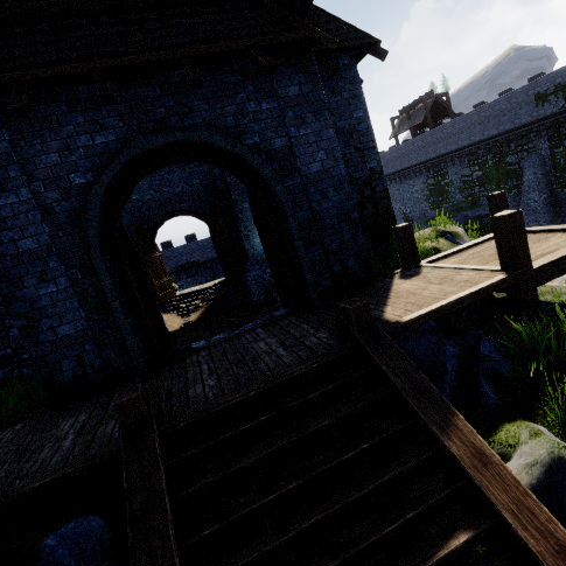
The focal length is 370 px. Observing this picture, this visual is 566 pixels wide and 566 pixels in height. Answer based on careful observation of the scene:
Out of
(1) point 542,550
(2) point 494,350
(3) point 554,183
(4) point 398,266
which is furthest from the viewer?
(3) point 554,183

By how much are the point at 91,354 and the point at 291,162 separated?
4990 mm

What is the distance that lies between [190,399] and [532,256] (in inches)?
259

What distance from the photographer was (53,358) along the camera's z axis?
21.5ft

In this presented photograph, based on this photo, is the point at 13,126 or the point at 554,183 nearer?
the point at 13,126

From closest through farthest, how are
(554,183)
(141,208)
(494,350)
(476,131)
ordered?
(494,350), (141,208), (554,183), (476,131)

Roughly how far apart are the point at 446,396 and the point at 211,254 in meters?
41.4

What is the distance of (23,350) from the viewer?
8.90m

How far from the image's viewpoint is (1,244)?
20.5ft

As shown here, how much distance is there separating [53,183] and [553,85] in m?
29.4

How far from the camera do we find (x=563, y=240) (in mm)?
7103

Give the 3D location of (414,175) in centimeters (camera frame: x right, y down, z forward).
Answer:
(1461, -1179, 3975)

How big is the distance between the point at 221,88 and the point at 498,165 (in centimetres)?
3016

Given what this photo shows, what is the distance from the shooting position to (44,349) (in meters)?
6.51

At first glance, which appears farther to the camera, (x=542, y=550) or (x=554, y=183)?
(x=554, y=183)

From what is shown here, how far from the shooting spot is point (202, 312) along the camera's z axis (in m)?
16.8

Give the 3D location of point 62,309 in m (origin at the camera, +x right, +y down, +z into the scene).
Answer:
(-3.60, 0.44, 6.52)

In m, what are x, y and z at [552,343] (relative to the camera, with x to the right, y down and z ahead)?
(3.64, 0.82, 4.73)

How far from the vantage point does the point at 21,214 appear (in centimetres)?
627

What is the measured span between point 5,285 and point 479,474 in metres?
7.06

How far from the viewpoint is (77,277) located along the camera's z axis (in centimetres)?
658

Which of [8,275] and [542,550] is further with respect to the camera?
[8,275]

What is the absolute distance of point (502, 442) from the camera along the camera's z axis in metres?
4.07
